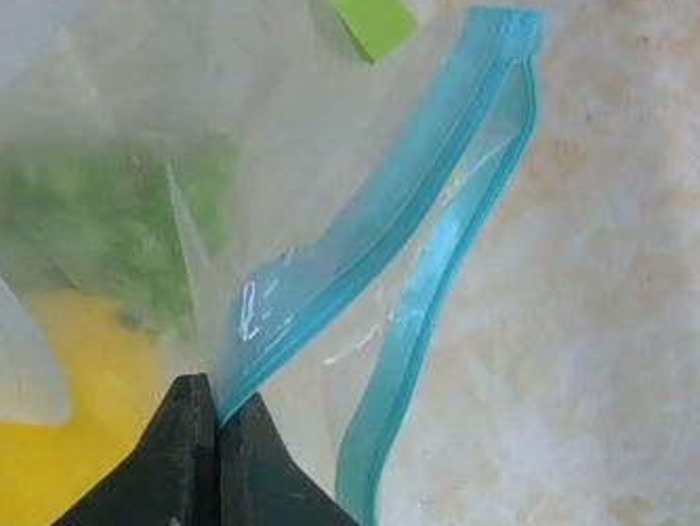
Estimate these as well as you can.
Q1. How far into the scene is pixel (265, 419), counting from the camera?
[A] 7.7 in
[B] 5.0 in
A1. [B]

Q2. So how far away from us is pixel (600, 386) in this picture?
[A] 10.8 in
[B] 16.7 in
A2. [B]

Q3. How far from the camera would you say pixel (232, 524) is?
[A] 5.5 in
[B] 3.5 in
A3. [B]

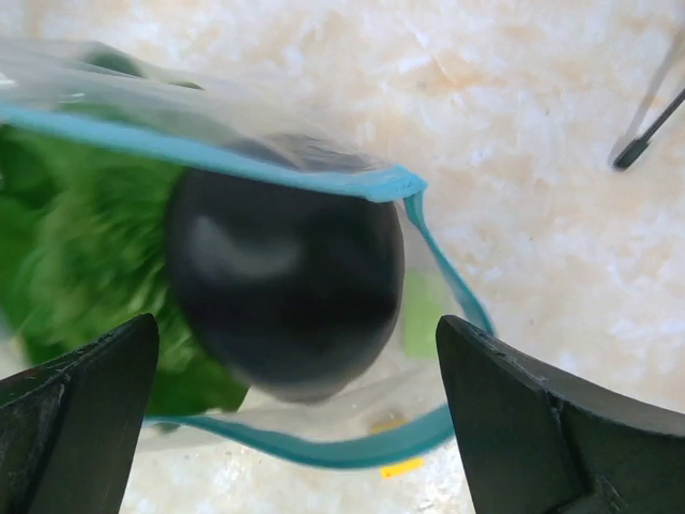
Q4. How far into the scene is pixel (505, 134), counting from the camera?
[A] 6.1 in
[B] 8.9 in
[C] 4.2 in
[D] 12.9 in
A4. [D]

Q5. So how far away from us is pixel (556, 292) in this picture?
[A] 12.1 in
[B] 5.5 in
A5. [A]

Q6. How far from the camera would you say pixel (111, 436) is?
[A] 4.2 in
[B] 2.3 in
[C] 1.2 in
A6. [A]

